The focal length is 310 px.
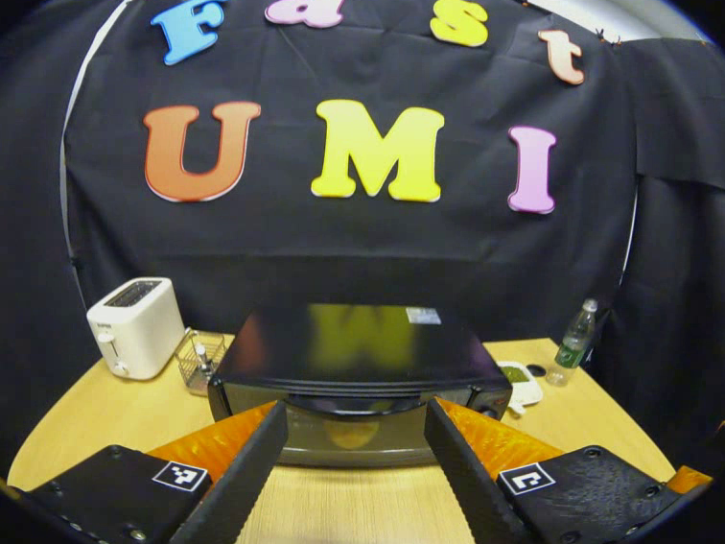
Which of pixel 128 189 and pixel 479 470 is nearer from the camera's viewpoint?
pixel 479 470

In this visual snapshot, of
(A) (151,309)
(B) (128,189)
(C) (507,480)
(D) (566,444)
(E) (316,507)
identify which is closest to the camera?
(C) (507,480)

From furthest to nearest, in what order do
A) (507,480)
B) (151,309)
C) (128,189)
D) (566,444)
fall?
(128,189) > (151,309) > (566,444) > (507,480)

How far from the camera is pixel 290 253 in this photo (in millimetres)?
697

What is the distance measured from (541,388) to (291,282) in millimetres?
602

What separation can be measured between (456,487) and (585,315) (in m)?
0.486

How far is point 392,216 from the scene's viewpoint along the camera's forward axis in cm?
71.0

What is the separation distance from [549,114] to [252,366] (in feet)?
3.143

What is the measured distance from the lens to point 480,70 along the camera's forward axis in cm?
63.0

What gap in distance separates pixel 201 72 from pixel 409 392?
880 mm

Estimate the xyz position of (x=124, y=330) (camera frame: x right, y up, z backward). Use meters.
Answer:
(-0.385, -0.104, -0.375)

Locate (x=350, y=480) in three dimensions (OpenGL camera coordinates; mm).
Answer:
(-16, -288, -293)

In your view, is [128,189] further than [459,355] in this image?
Yes

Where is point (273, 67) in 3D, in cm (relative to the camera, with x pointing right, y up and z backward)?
(-22.2, 57.6, -57.7)

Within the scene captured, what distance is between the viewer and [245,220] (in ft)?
2.172

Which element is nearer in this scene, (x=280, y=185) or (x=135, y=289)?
(x=135, y=289)

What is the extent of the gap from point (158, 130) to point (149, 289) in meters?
0.444

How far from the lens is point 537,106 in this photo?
0.646m

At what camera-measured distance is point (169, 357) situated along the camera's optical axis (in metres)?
0.488

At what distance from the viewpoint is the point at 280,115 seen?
62.3 centimetres

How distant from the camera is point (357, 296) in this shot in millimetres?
745

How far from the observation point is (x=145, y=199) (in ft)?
1.918

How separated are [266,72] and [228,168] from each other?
30.0cm
